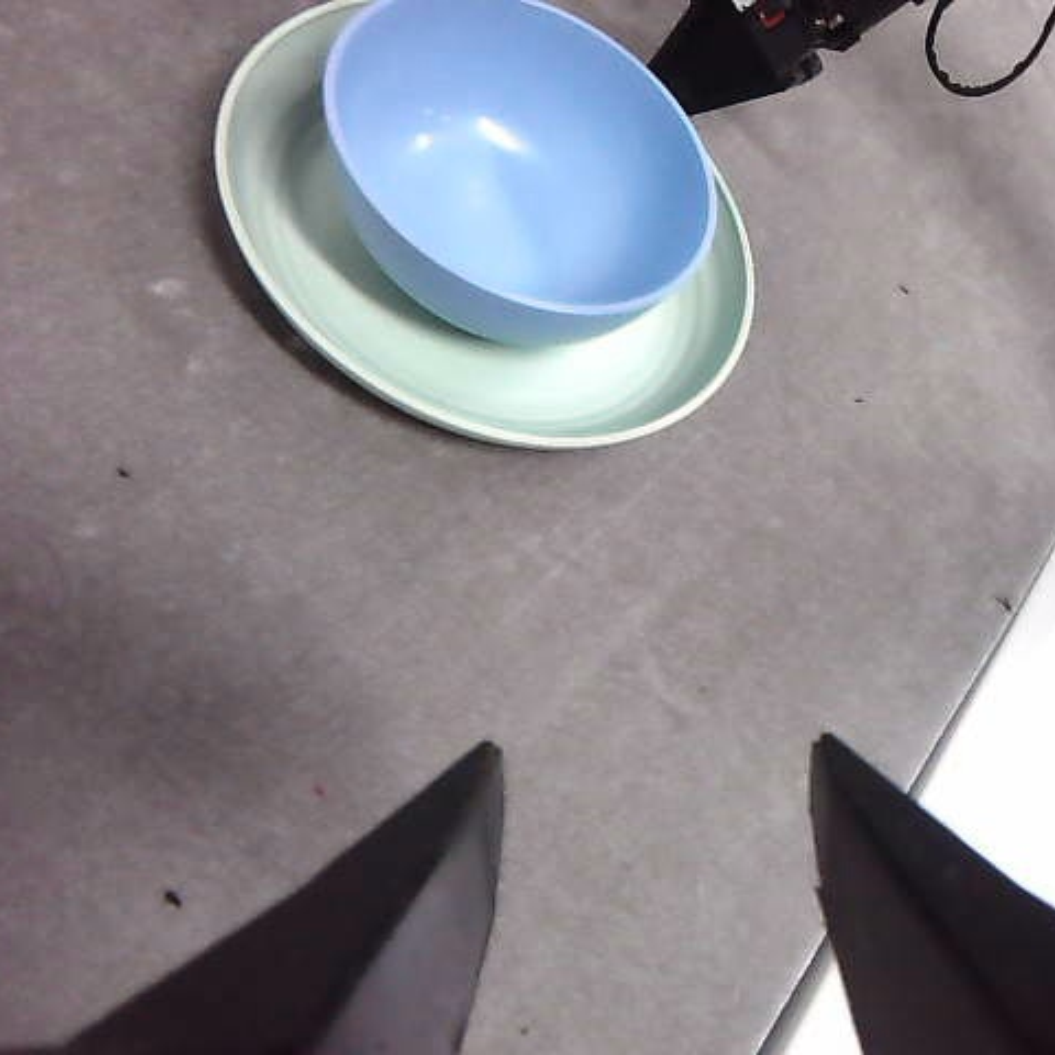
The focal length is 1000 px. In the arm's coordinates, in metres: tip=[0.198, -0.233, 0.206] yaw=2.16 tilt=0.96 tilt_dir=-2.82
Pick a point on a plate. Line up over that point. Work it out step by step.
Plate: pixel (579, 396)
Where the gripper would land: (425, 978)
Offset right in the image ≈ 0.030 m
Offset up in the image ≈ 0.198 m
Image right, in the arm's axes = (cos(yaw), sin(yaw)) = (cos(2.16), sin(2.16)) = (-0.556, 0.831)
Image up, in the arm's axes = (-sin(yaw), cos(yaw)) = (-0.831, -0.556)
Move = offset right × image right + offset up × image up = 0.030 × (-0.556, 0.831) + 0.198 × (-0.831, -0.556) = (-0.181, -0.085) m
New position = tip + move = (0.198, -0.233) + (-0.181, -0.085) = (0.017, -0.318) m
Length of the move = √((-0.181)² + (-0.085)²) = 0.200 m
Lined up before the move (within 0.02 m)? 0.200 ≥ 0.02, so no
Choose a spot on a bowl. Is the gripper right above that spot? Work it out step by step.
Bowl: pixel (517, 165)
Where the gripper would land: (425, 978)
Offset right in the image ≈ -0.003 m
Offset up in the image ≈ 0.298 m
Image right, in the arm's axes = (cos(yaw), sin(yaw)) = (cos(2.16), sin(2.16)) = (-0.556, 0.831)
Image up, in the arm's axes = (-sin(yaw), cos(yaw)) = (-0.831, -0.556)
Move = offset right × image right + offset up × image up = -0.003 × (-0.556, 0.831) + 0.298 × (-0.831, -0.556) = (-0.246, -0.168) m
New position = tip + move = (0.198, -0.233) + (-0.246, -0.168) = (-0.048, -0.401) m
Length of the move = √((-0.246)² + (-0.168)²) = 0.298 m
Lined up (within 0.02 m)? 0.298 ≥ 0.02, so no
